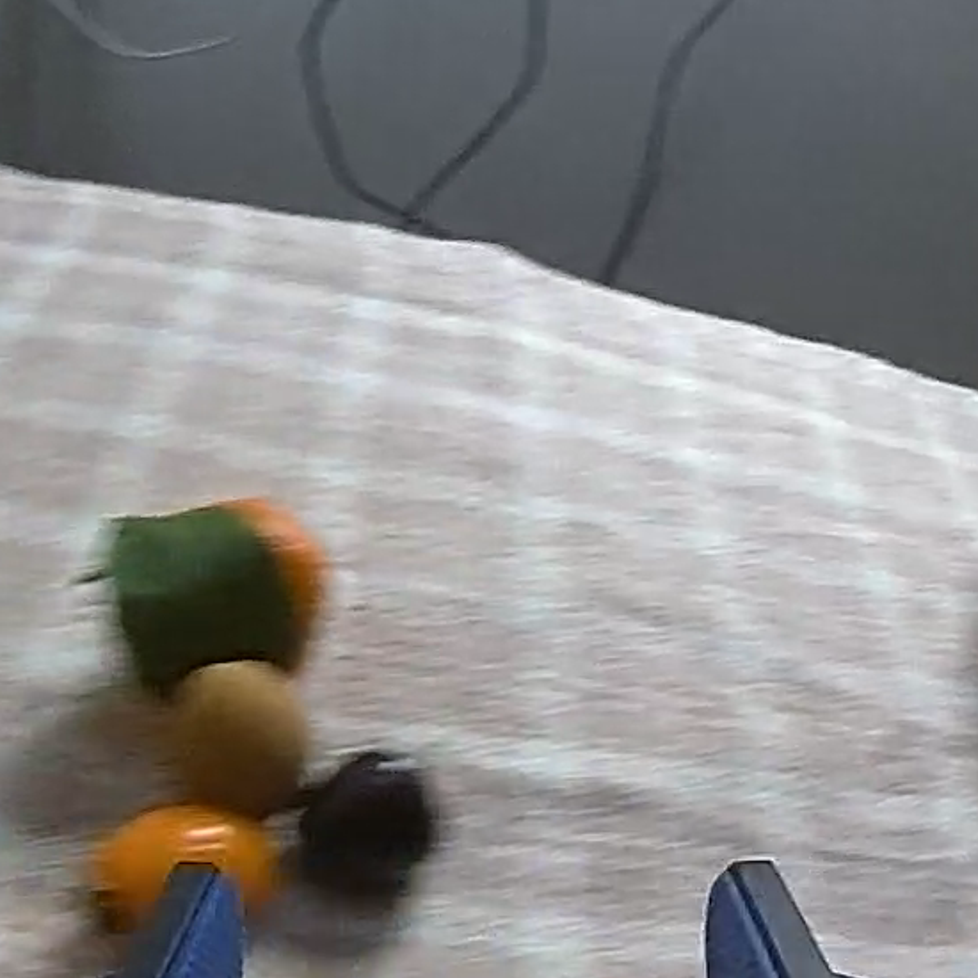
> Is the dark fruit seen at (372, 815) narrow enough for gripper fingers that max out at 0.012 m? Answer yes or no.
no
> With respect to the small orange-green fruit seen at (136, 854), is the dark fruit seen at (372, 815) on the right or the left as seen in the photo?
right
